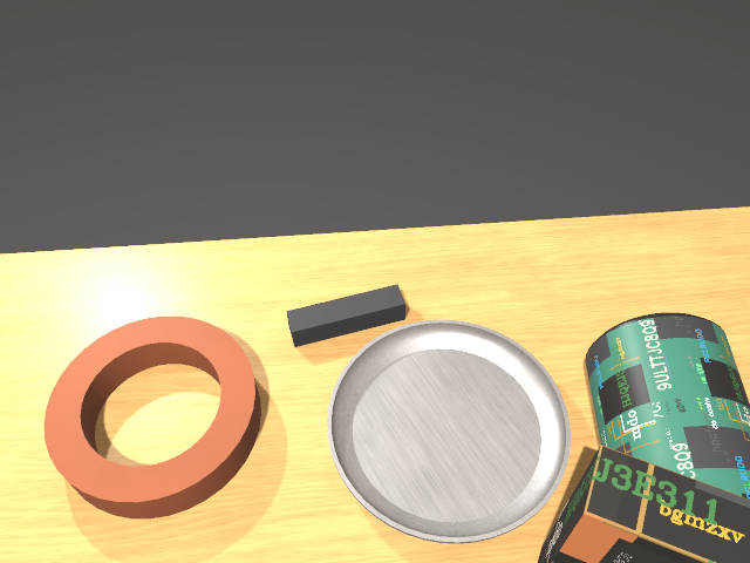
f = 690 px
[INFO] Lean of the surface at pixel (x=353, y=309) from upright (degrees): 90°
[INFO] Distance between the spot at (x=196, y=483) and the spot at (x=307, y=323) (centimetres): 11.5 cm
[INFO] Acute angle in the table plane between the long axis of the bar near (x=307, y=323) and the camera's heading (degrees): 74°
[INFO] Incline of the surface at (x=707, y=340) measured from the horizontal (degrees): 20°
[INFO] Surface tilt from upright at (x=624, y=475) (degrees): 90°
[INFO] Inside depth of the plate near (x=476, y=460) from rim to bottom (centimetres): 1.1 cm
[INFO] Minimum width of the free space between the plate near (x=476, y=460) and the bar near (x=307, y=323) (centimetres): 1.3 cm
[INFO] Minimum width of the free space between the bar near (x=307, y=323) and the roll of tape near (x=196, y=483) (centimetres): 3.1 cm
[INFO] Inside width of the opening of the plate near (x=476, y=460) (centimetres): 12.9 cm
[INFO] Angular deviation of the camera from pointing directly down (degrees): 38°
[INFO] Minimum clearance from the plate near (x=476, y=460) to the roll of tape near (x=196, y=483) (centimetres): 4.0 cm
